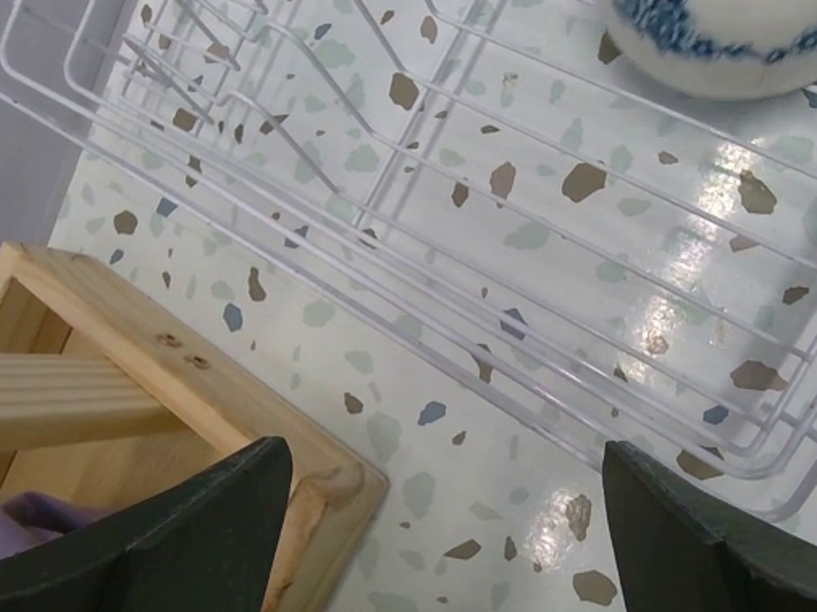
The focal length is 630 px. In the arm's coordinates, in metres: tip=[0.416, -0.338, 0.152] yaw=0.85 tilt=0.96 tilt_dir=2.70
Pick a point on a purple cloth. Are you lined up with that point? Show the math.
Purple cloth: pixel (29, 520)
Going straight down, the gripper lands at: (574, 425)
Offset right in the picture ≈ -0.235 m
Offset up in the picture ≈ -0.045 m
Picture right, in the arm's axes = (cos(yaw), sin(yaw)) = (cos(0.85), sin(0.85)) = (0.660, 0.751)
Picture up, in the arm's axes = (-sin(yaw), cos(yaw)) = (-0.751, 0.660)
Move = offset right · picture right + offset up · picture up = -0.235 · (0.660, 0.751) + (-0.045) · (-0.751, 0.660) = (-0.121, -0.206) m
Goal = tip + move = (0.416, -0.338) + (-0.121, -0.206) = (0.295, -0.544) m
Length of the move = √((-0.121)² + (-0.206)²) = 0.239 m
Lined up (within 0.02 m)? 0.239 ≥ 0.02, so no
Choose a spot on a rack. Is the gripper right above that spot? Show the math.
Rack: pixel (625, 259)
Going straight down, the gripper lands at: (574, 425)
Offset right in the picture ≈ 0.023 m
Offset up in the picture ≈ 0.071 m
Picture right, in the arm's axes = (cos(yaw), sin(yaw)) = (cos(0.85), sin(0.85)) = (0.660, 0.751)
Picture up, in the arm's axes = (-sin(yaw), cos(yaw)) = (-0.751, 0.660)
Move = offset right · picture right + offset up · picture up = 0.023 · (0.660, 0.751) + 0.071 · (-0.751, 0.660) = (-0.038, 0.064) m
Goal = tip + move = (0.416, -0.338) + (-0.038, 0.064) = (0.378, -0.274) m
Length of the move = √((-0.038)² + 0.064²) = 0.074 m
Lined up (within 0.02 m)? 0.074 ≥ 0.02, so no
